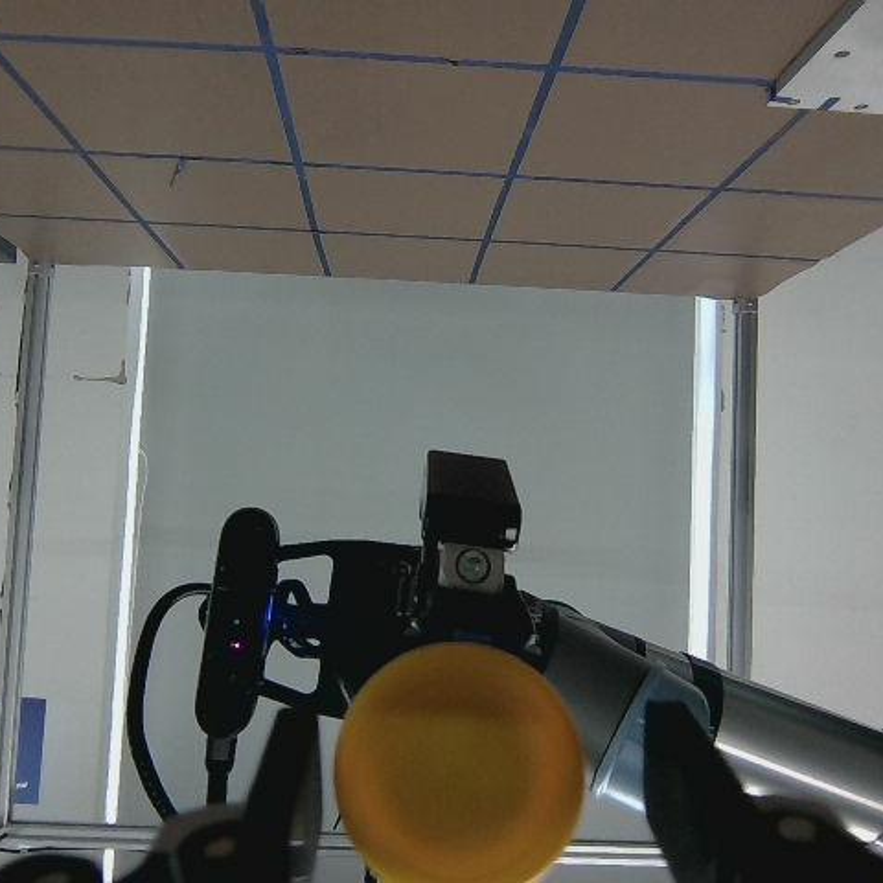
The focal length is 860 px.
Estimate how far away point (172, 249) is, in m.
1.305
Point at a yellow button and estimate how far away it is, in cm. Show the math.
Position in the image: (460, 768)
Edges: (335, 762), (582, 762)
Size in the image = 582 - 335 = 247 px
Actual size ≈ 5.3 cm
Depth = focal length × actual size / size in the image = 860 × 5.3 / 247 = 18.5 cm
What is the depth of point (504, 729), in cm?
18.3
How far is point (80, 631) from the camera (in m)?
2.428
